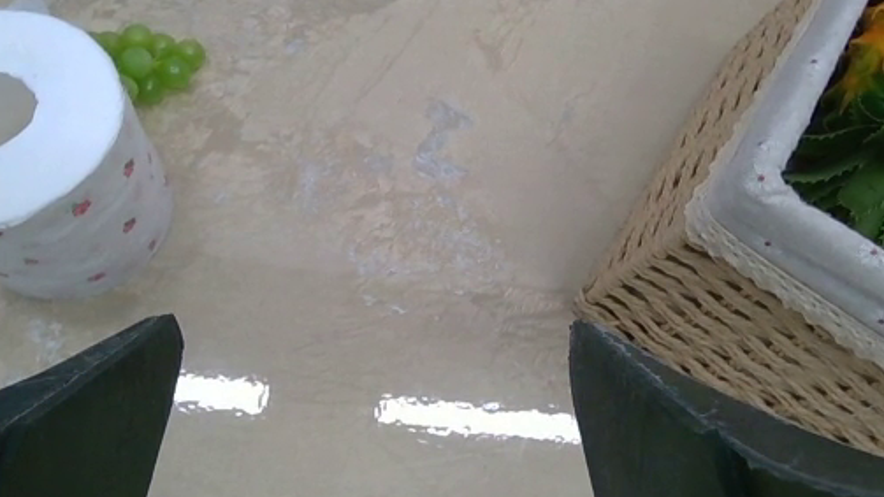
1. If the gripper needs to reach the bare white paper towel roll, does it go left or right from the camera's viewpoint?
left
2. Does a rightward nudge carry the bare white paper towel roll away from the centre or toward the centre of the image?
toward the centre
